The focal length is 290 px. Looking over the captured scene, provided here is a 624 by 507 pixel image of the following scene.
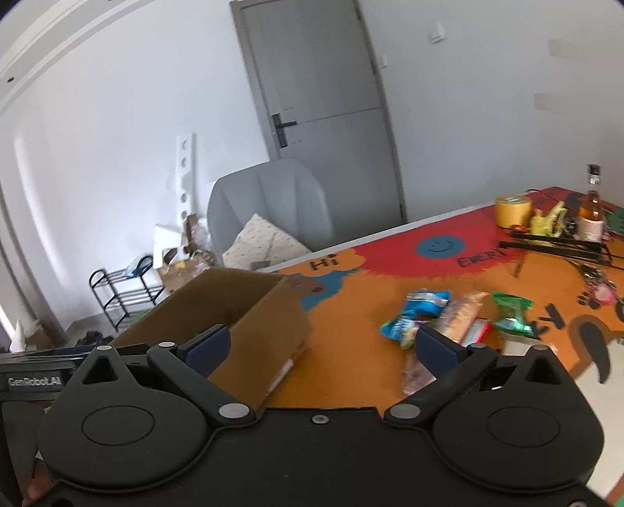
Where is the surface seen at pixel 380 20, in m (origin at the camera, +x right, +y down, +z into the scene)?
(0.371, -1.495, 1.358)

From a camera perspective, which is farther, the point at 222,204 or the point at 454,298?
the point at 222,204

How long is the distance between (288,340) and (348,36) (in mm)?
2100

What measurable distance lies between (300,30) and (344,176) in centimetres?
112.7

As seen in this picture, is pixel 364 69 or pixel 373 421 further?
pixel 364 69

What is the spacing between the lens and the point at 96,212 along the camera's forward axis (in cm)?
173.4

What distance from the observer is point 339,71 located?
1708mm

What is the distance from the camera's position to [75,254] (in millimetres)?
1813

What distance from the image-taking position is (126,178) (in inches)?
66.91

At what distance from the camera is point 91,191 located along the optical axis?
1665 millimetres

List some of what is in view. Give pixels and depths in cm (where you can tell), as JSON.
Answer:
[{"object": "small bottle", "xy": [591, 218]}, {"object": "brown bar", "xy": [462, 316], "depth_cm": 29.1}, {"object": "pinkish packet", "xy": [415, 374], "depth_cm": 25.5}, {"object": "green packet", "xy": [511, 312], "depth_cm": 27.4}, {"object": "box", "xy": [250, 308]}, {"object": "yellow tape roll", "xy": [513, 211], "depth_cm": 47.7}]

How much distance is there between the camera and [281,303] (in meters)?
0.30

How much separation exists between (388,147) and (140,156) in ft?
5.86

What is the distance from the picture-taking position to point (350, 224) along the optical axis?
7.089ft

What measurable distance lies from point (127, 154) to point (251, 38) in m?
1.18

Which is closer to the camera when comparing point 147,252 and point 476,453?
point 476,453

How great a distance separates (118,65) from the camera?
1.36 metres

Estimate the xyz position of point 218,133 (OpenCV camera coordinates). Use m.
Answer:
(-0.685, -0.828, 1.737)
